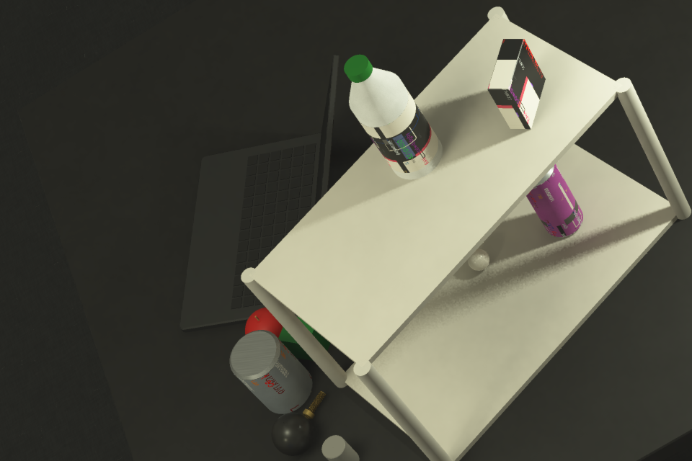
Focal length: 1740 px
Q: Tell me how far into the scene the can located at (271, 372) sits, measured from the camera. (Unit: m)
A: approx. 2.26 m
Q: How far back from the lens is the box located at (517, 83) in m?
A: approx. 2.02 m
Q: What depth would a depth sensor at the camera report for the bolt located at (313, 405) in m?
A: approx. 2.32 m
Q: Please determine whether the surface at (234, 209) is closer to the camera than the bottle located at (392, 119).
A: no
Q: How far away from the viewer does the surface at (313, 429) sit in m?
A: approx. 2.28 m
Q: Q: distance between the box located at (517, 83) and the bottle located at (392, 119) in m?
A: approx. 0.15 m
